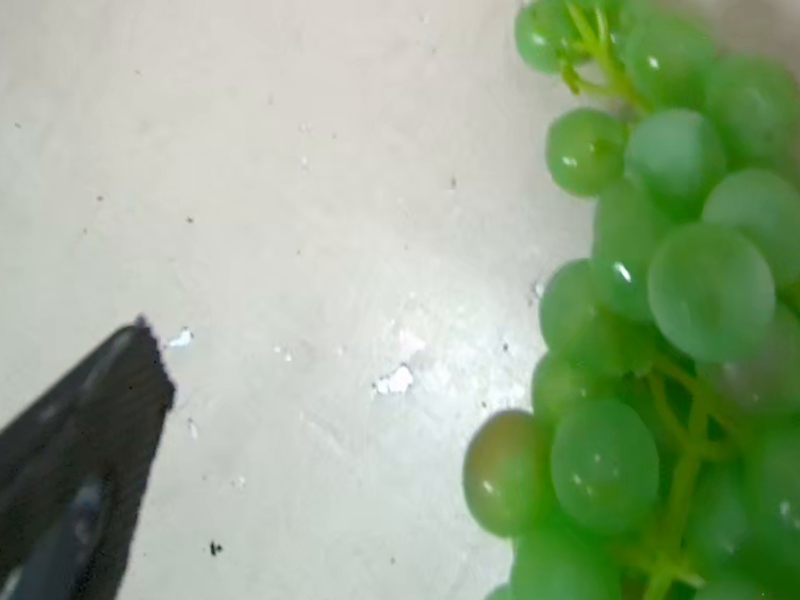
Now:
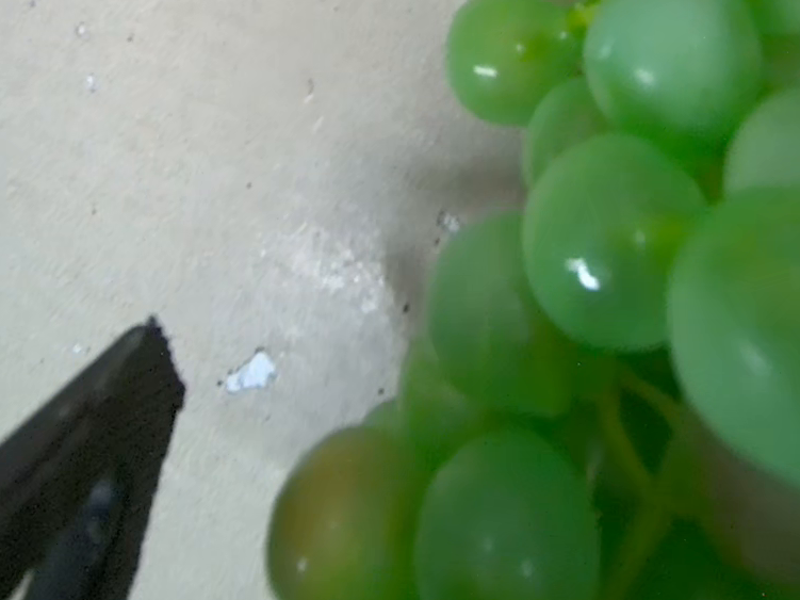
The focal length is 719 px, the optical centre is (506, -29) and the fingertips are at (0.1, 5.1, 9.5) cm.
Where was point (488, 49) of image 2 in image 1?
[571, 147]
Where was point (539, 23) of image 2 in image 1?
[605, 133]
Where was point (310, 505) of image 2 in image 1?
[488, 451]
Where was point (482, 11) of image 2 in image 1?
[568, 122]
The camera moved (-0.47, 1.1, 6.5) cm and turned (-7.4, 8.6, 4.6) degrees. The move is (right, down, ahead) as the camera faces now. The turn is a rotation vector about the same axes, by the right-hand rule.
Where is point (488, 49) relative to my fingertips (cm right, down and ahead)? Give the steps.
Same point in image 1: (571, 147)
Lens distortion: small, but non-square pixels can throw off triangulation
Depth by eye ≈ 9.7 cm
Right of the camera = (x − centre x) × depth ÷ focal length = (488 − 506) × 9.7 ÷ 719 = -0.2 cm
Down from the camera = (y − centre y) × depth ÷ focal length = (49 − (-29)) × 9.7 ÷ 719 = 1.1 cm
Offset = (right, down, depth) − fingertips = (-0.2, 1.1, 9.7) − (0.1, 5.1, 9.5) = (-0.3, -4.0, 0.2) cm
Would closing now pinch that exact spot? no
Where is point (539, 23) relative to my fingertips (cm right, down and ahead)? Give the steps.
Same point in image 1: (605, 133)
Lens distortion: small, but non-square pixels can throw off triangulation
Depth by eye ≈ 9.7 cm
Right of the camera = (x − centre x) × depth ÷ focal length = (539 − 506) × 9.7 ÷ 719 = 0.4 cm
Down from the camera = (y − centre y) × depth ÷ focal length = (23 − (-29)) × 9.7 ÷ 719 = 0.7 cm
Offset = (right, down, depth) − fingertips = (0.4, 0.7, 9.7) − (0.1, 5.1, 9.5) = (0.3, -4.4, 0.2) cm
Would closing now pinch that exact spot? no
